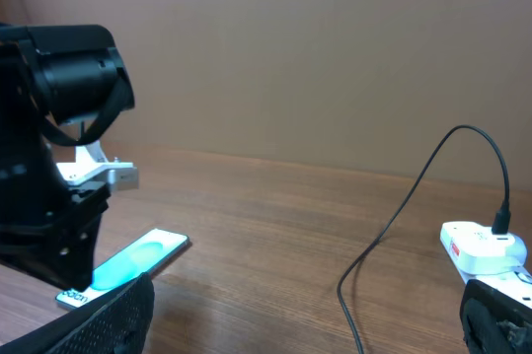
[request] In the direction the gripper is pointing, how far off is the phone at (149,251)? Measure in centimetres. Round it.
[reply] 26 centimetres
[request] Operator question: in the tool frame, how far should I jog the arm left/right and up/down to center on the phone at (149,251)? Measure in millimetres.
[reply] 205 millimetres to the left; 187 millimetres down
